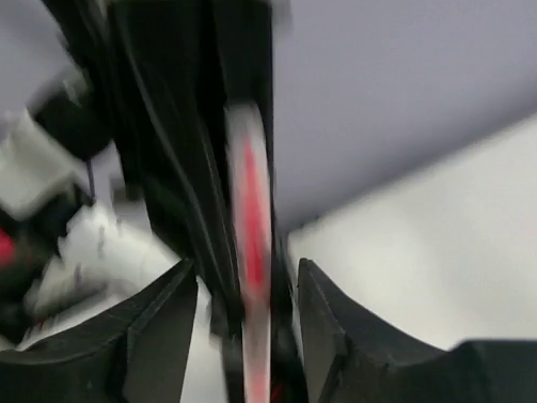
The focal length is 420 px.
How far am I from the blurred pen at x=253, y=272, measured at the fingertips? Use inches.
Approx. 0.9 inches
